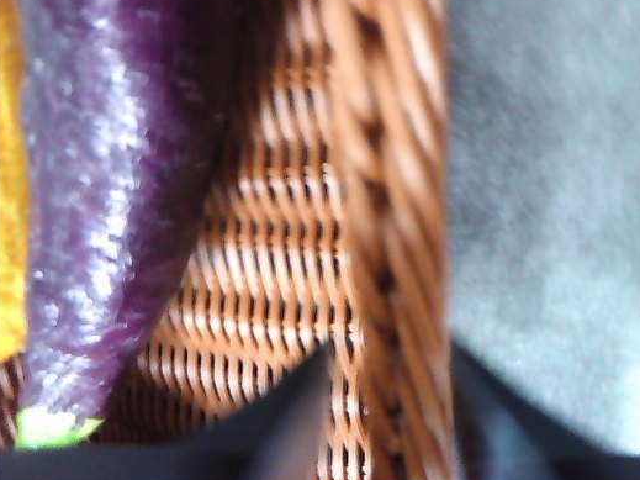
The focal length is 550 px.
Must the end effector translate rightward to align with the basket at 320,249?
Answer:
No.
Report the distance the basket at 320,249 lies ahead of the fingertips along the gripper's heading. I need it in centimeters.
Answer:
Around 3.9 centimeters to go.
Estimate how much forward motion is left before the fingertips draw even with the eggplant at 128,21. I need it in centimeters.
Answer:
Roughly 1.3 centimeters.
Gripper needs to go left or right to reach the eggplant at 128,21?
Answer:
Left, as far as I can tell.
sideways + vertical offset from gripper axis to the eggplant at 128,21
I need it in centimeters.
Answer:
Shift 5.3 centimeters to the left and 7.2 centimeters up.
